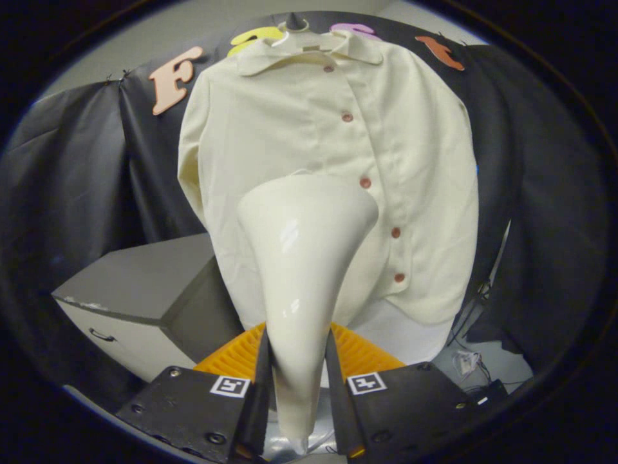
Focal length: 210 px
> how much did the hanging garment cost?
can't tell from the photo
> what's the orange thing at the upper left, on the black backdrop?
a cutout letter F
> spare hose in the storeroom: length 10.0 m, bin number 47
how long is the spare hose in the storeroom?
10.0 m
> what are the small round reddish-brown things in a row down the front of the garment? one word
buttons
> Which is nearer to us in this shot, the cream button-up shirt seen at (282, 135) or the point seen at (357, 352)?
point seen at (357, 352)
